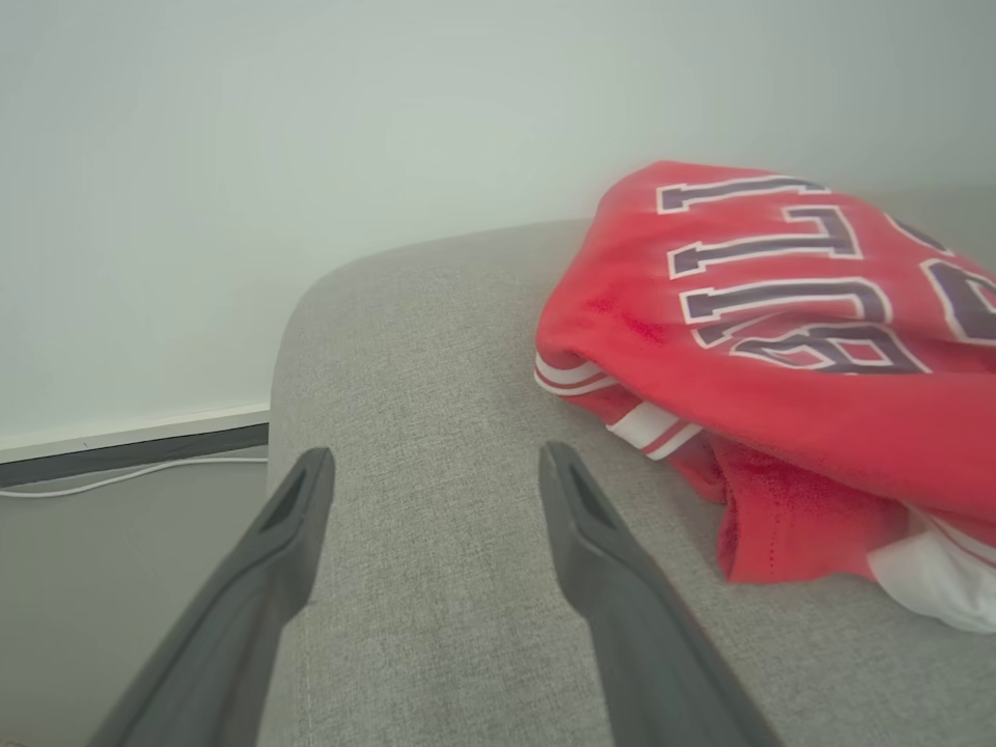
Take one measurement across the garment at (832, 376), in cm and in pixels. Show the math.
Physical size ≈ 13.4 cm
Endpoints: (791, 580), (868, 204)
Size in pixels = √((868 - 791)² + (580 - 204)²) = 384 px
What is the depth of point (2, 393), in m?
0.615
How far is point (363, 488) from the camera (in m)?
0.239
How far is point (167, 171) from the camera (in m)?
0.473
